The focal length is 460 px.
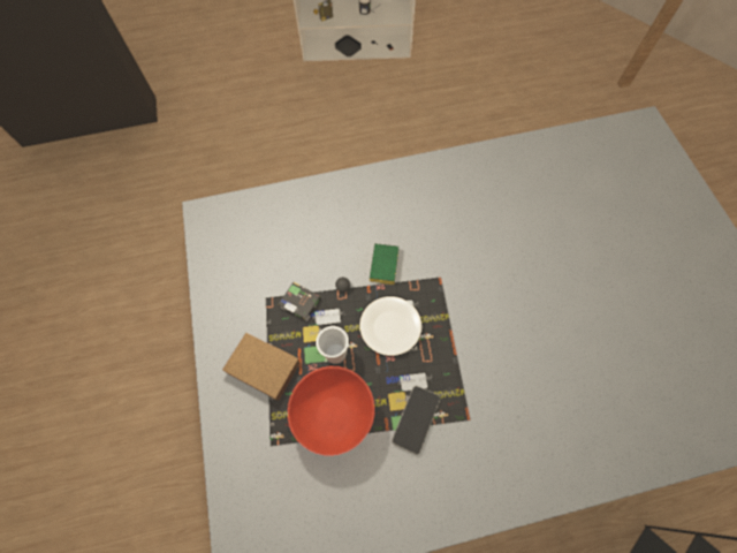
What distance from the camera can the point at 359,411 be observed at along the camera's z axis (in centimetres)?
112.1

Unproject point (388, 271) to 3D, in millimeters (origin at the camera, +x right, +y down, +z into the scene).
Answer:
(55, -14, 1262)

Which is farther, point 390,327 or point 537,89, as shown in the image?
point 537,89

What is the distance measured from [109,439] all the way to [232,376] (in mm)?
1030

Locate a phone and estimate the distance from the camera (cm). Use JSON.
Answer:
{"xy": [416, 419], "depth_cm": 111.9}

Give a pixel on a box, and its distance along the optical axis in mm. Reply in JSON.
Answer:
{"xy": [299, 301], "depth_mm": 1230}

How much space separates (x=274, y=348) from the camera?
116.4cm

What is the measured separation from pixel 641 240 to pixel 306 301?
0.967 meters

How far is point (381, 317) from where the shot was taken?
1234mm

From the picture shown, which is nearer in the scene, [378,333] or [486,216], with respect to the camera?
[378,333]

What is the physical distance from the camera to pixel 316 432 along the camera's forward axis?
1106mm

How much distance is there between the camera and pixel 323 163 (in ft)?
7.823

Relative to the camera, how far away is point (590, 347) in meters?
1.197

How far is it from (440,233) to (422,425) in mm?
543

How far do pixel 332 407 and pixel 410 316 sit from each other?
0.307m

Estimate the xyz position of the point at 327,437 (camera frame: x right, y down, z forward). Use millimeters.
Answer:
(-98, 383, 1105)

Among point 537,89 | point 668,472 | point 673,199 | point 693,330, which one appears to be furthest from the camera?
point 537,89

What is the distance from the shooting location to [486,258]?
1.309 m

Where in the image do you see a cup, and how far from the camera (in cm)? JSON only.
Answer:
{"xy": [333, 343], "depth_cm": 120.0}

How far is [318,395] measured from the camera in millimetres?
1143
